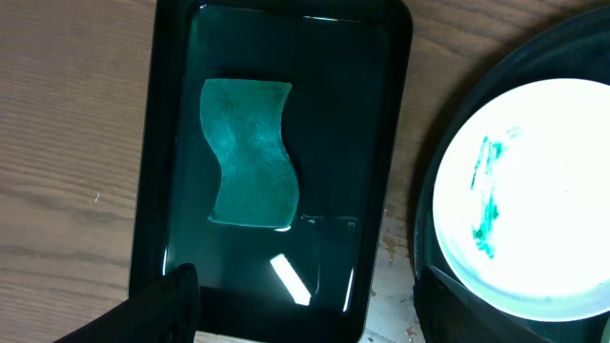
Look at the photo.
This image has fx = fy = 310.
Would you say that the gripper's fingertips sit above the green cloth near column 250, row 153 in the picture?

No.

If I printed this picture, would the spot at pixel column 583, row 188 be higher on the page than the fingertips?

Yes.

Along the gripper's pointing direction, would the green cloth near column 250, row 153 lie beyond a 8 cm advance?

Yes.

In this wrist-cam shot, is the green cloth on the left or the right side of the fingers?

Left.

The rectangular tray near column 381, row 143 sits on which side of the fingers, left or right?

Right.

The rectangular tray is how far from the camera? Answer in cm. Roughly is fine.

26 cm.

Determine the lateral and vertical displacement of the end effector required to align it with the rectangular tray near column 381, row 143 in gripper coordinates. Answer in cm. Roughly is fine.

6 cm to the right / 2 cm down.

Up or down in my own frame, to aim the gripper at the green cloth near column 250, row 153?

Down.

